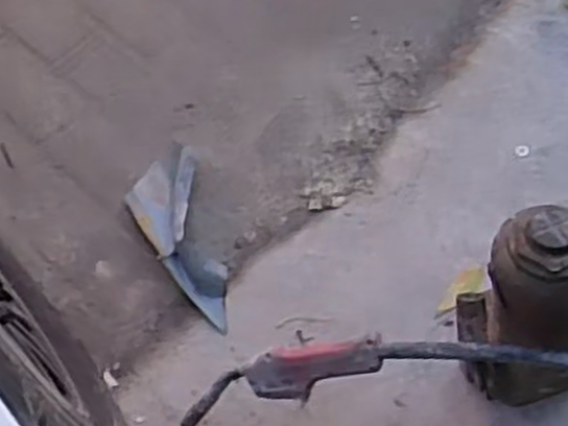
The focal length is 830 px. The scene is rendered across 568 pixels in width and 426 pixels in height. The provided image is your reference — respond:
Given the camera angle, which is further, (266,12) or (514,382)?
(266,12)

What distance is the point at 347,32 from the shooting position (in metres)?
1.23

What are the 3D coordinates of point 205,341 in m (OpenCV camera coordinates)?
(-0.094, 0.153, 1.009)

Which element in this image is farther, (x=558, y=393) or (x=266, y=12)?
(x=266, y=12)

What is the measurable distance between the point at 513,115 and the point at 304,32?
12.90 inches

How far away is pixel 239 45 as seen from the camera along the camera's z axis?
1218 mm

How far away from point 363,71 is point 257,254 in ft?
1.06

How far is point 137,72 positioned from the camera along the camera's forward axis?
1187 mm

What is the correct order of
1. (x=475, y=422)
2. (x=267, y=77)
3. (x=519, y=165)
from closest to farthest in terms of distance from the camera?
(x=475, y=422)
(x=519, y=165)
(x=267, y=77)

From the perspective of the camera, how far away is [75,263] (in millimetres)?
1070

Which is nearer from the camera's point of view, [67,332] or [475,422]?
[475,422]

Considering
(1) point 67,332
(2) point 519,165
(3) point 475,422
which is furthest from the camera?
(2) point 519,165

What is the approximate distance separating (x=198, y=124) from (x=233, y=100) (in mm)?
63

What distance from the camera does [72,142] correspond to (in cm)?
114.6

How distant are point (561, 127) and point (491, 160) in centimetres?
10.3

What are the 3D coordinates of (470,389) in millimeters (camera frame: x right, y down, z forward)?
(198, 187, 896)

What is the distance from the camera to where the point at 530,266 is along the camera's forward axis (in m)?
0.75

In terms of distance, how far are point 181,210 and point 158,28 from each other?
31.5cm

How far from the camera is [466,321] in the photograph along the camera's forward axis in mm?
814

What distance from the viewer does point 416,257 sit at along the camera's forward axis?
100.6cm

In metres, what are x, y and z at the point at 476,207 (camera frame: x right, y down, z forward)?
(0.246, -0.008, 1.063)

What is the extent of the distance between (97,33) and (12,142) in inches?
8.06

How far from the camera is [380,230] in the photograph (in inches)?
41.29
